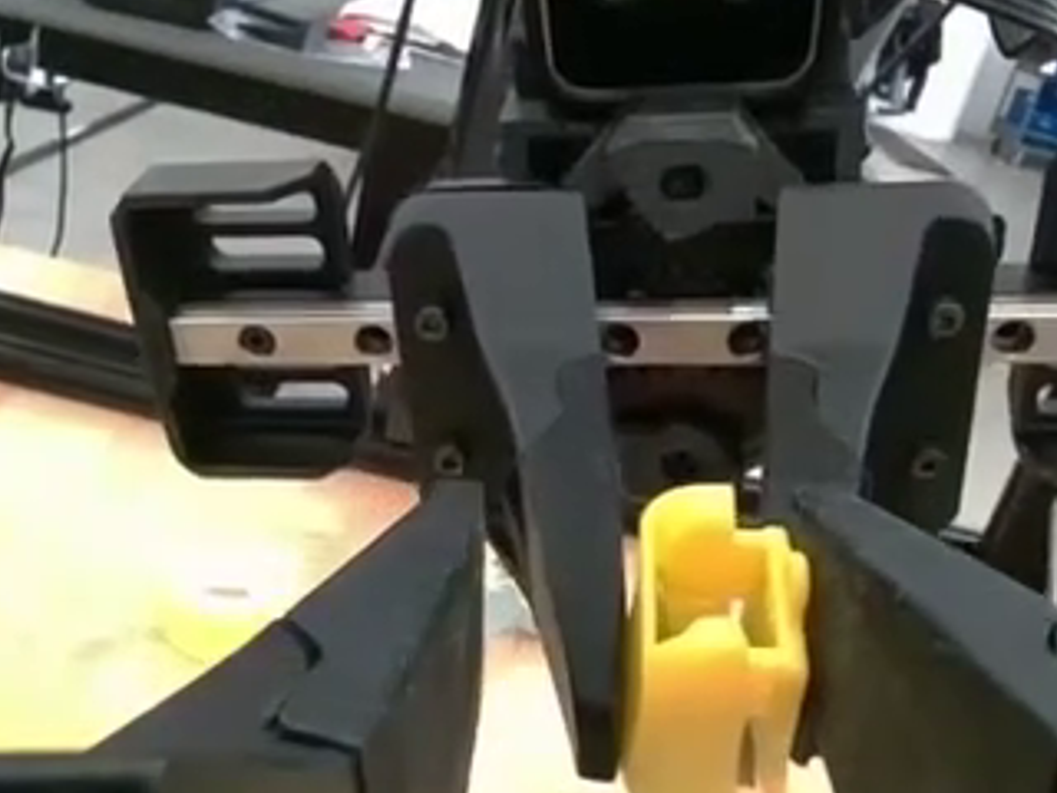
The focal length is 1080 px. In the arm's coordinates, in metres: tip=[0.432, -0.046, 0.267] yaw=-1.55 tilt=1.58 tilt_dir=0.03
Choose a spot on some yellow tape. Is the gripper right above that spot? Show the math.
Yellow tape: pixel (718, 652)
Going straight down, the gripper lands at: (602, 579)
Gap right in the image ≈ 0.007 m
Gap up in the image ≈ -0.020 m
Image right, in the arm's axes = (cos(yaw), sin(yaw)) = (cos(-1.55), sin(-1.55)) = (0.021, -1.000)
Image up, in the arm's axes = (-sin(yaw), cos(yaw)) = (1.000, 0.021)
Move = gap right · image right + gap up · image up = 0.007 · (0.021, -1.000) + (-0.020) · (1.000, 0.021) = (-0.020, -0.007) m
New position = tip + move = (0.432, -0.046) + (-0.020, -0.007) = (0.412, -0.053) m
Distance to move = √((-0.020)² + (-0.007)²) = 0.021 m
Lined up (within 0.02 m)? 0.021 ≥ 0.02, so no
